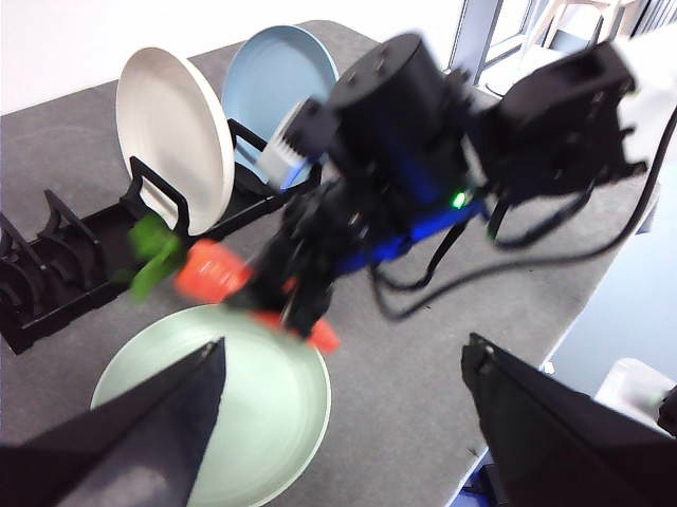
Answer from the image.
Let me know the depth of point (526,439).
A. 2.4 inches
B. 6.2 inches
C. 3.9 inches
C.
Tell me the distance from the viewpoint to point (536,440).
A. 3.7 inches
B. 5.4 inches
A.
Estimate the camera's range to point (488,237).
A. 38.1 inches
B. 57.5 inches
C. 25.3 inches
D. 16.8 inches
C.
how far is point (370,371) from point (488,237) in real life
A. 15.2 inches
B. 7.4 inches
C. 10.6 inches
D. 21.7 inches
C.
hey which is further back, point (220,350) or point (149,182)
A. point (149,182)
B. point (220,350)
A.
Can you tell how far point (21,278) is from the camera?
A. 18.9 inches
B. 10.5 inches
A.
